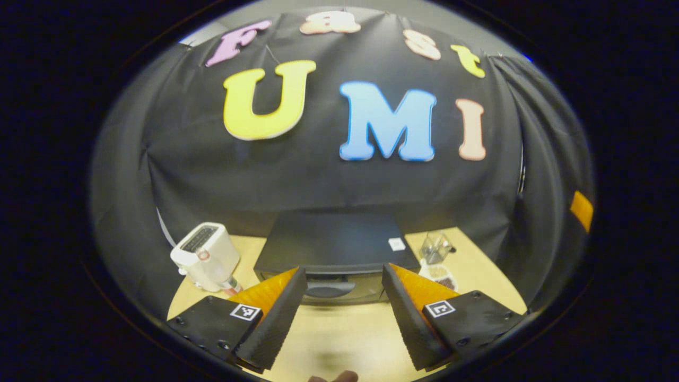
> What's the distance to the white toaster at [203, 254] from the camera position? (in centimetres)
28.2 cm.
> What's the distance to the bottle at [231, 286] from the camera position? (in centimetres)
31.9 cm.
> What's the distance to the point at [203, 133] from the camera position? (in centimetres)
46.1 cm.
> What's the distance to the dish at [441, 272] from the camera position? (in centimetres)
40.6 cm.
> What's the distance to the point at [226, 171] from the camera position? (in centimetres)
53.7 cm.
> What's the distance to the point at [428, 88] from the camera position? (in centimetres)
47.9 cm.
